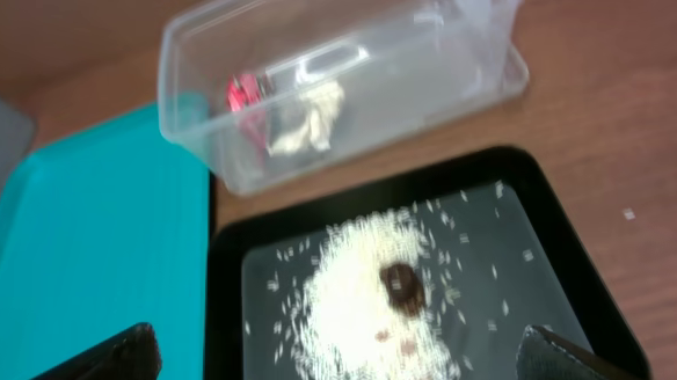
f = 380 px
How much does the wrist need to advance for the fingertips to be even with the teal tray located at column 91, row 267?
10.3 in

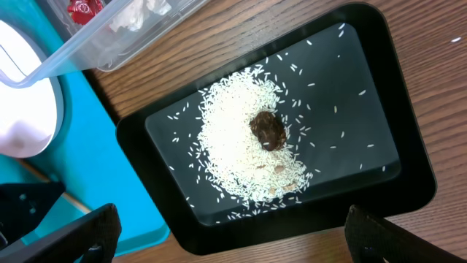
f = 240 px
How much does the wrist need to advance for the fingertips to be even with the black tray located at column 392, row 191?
4.7 in

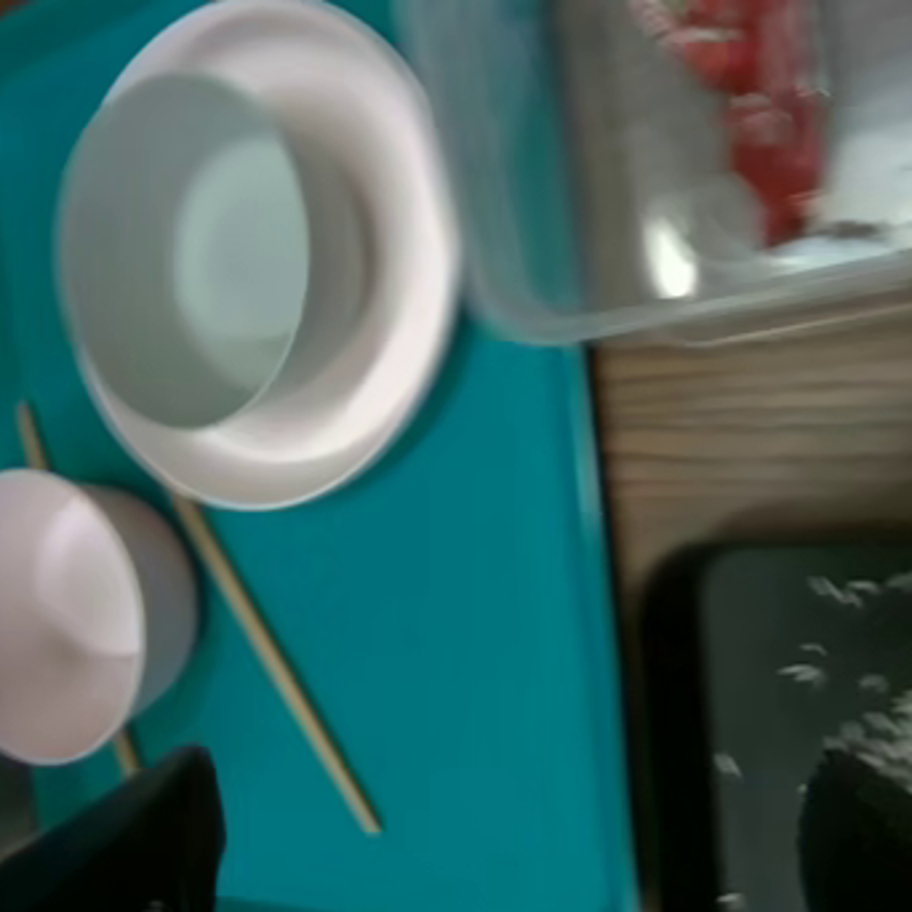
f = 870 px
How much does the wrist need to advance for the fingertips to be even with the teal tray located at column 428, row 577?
8.0 in

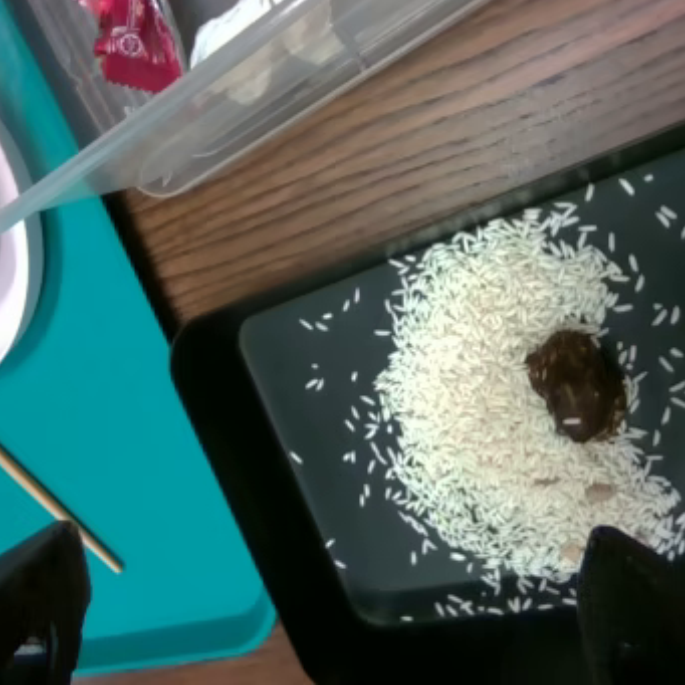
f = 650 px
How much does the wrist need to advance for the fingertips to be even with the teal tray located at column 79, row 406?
9.1 in

